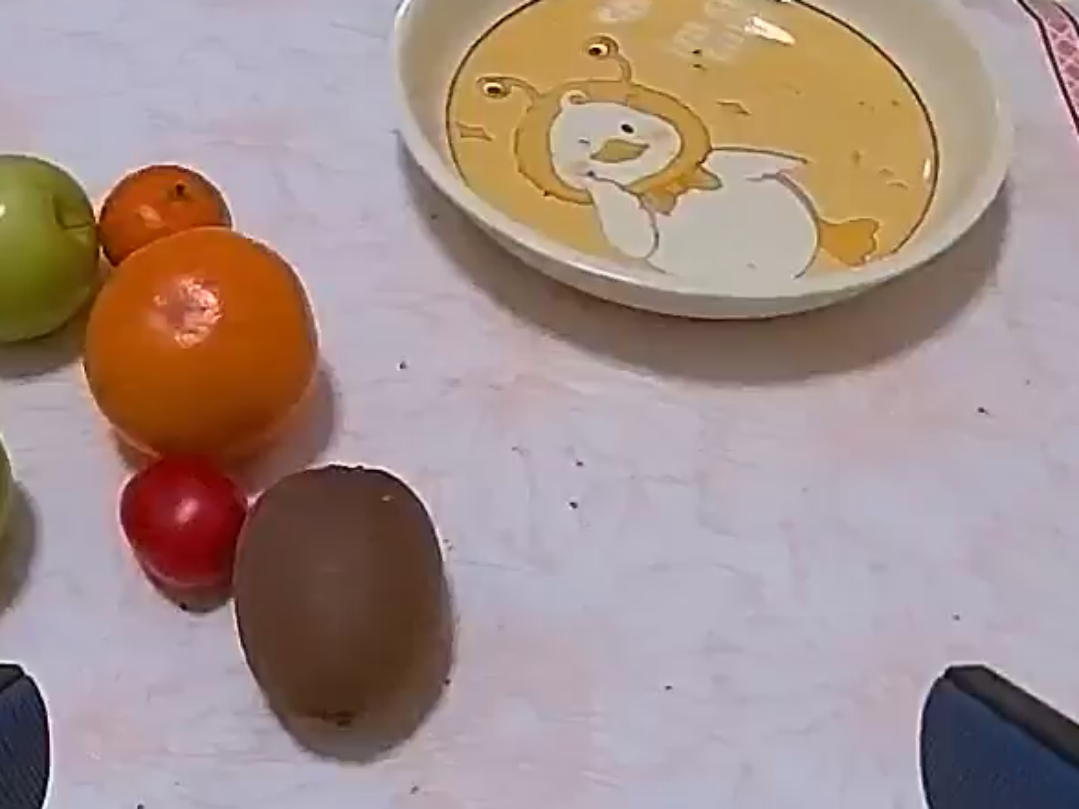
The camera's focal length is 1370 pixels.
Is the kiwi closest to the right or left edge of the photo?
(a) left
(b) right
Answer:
(a)
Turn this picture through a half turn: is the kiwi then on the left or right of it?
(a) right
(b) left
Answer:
(a)
